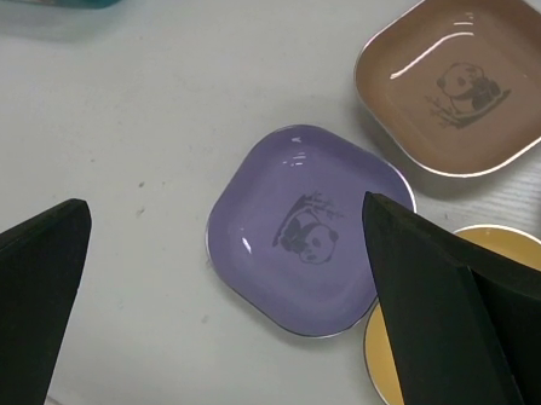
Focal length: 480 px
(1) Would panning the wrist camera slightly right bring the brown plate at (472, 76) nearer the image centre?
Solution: yes
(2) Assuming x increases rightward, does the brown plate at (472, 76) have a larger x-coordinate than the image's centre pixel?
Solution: yes
